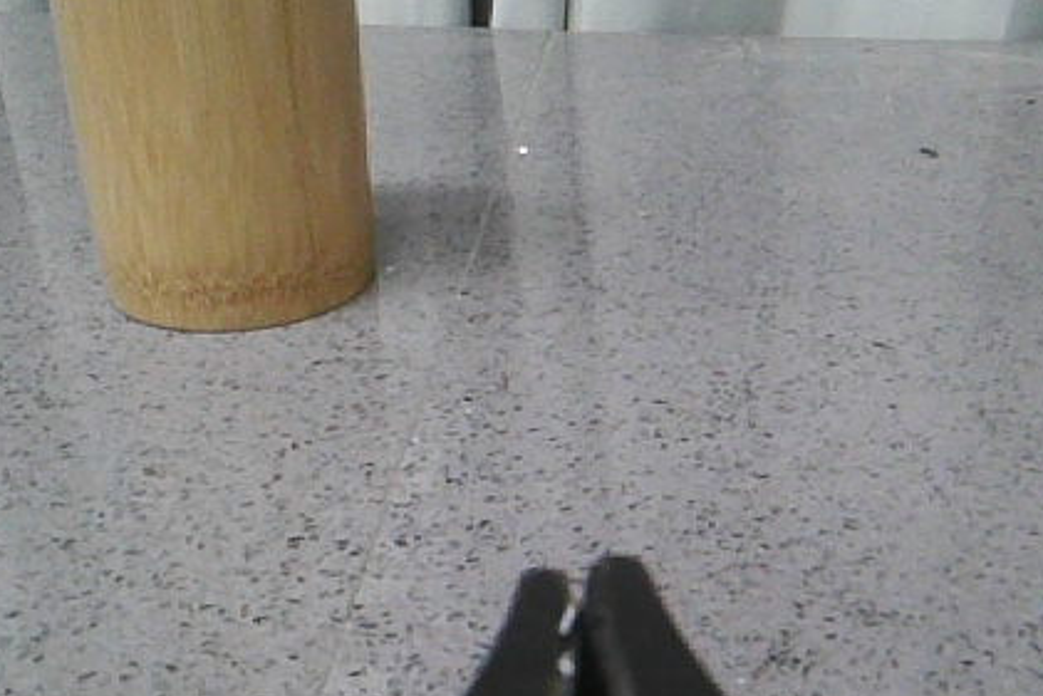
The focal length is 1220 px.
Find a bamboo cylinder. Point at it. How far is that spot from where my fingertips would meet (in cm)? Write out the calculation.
Where the fingertips would meet: at (605, 657), depth ≈ 11.7 cm
Bamboo cylinder: at (209, 65), depth ≈ 30.4 cm
Ahead = object depth - fingertip depth = 30.4 - 11.7 = 18.7 cm
Right of the fingertips ≈ -9.4 cm
Down from the fingertips ≈ -9.6 cm
Total distance = √(ahead² + right² + down²) = √(18.7² + (-9.4)² + (-9.6)²) = 23.0 cm
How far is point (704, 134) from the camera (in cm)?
50.7
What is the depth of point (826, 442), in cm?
29.4
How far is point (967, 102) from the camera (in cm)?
55.1
